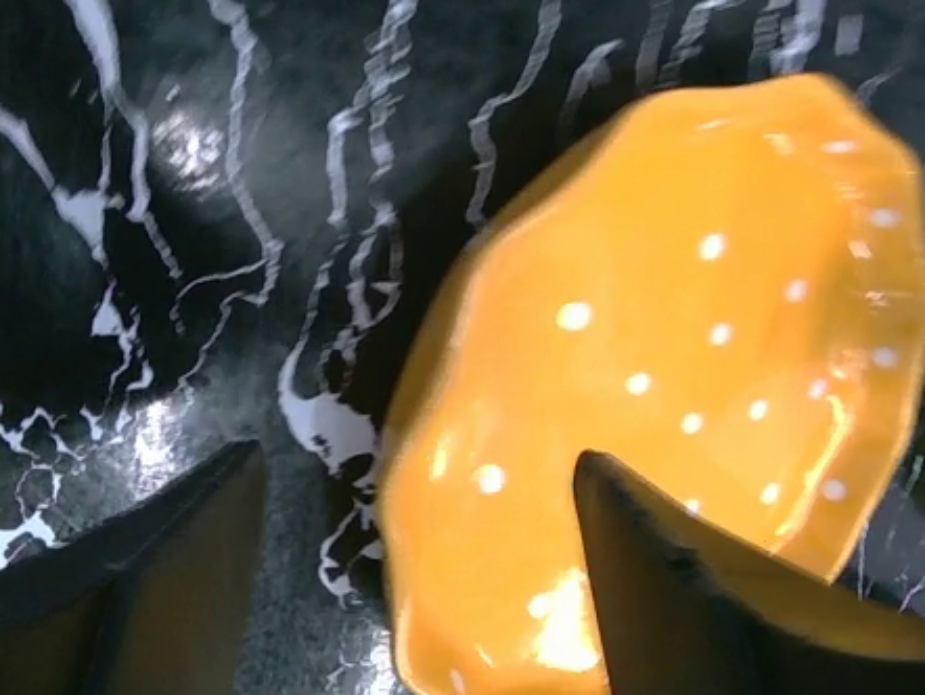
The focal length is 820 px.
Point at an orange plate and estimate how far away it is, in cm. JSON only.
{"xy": [702, 304], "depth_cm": 21.9}
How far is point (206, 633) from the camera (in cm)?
11.1
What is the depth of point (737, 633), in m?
0.075
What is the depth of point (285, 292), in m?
0.169
